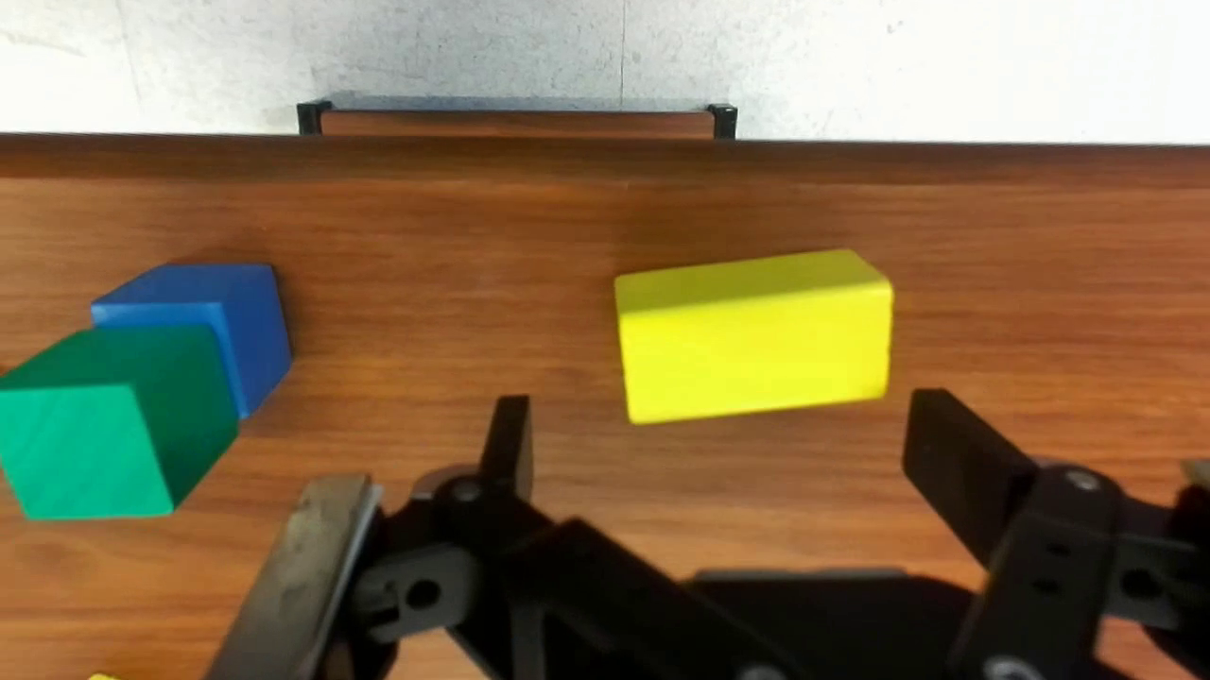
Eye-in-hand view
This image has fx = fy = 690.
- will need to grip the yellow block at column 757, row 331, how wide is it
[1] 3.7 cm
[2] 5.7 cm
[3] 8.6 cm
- [1] 3.7 cm
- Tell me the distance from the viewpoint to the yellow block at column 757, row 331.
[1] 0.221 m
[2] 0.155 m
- [2] 0.155 m
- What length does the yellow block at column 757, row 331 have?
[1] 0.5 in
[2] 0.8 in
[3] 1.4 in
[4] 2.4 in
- [4] 2.4 in
